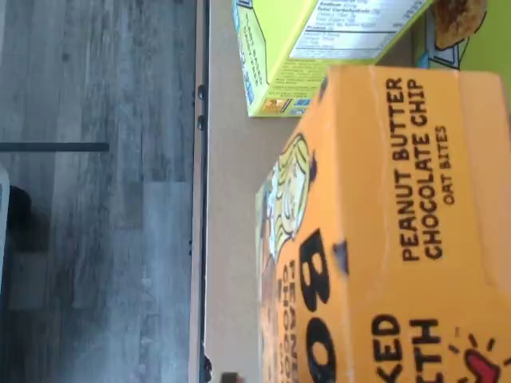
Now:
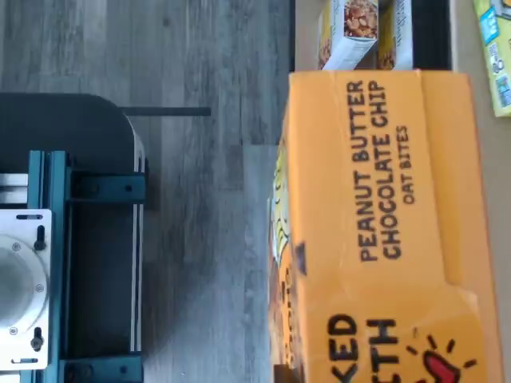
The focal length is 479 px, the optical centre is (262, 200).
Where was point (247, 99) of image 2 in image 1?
[149, 135]
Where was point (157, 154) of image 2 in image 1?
[48, 191]
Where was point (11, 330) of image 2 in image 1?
out of view
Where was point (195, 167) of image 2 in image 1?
[89, 205]
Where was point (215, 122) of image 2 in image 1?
[113, 158]
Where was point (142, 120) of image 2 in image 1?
[34, 156]
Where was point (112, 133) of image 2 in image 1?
out of view
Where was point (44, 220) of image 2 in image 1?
out of view
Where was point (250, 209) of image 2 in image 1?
[149, 249]
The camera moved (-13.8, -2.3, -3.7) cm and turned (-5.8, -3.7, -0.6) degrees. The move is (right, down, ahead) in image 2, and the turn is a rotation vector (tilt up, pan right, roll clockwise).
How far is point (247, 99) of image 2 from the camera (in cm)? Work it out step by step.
In image 1: (149, 135)
Lens distortion: small
Without the rotation = (149, 135) rotated by (5.8, 3.7, 0.6) degrees = (180, 85)
Parallax in x = 180 - 247 = -67 px
Pixels from centre = 180 - 262 = -82 px
Depth = (focal length * move right - pixels from centre * move ahead) / parallax = (479 * (-13.8) - (-82) * (-3.7)) / (-67) = (-6610.2 - 303.4) / (-67) = -6913.6 / (-67) = 103.2 cm
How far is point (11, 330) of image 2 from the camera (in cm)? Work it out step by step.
In image 1: out of view, so can't triangulate
Depth by eye ~ 57.6 cm
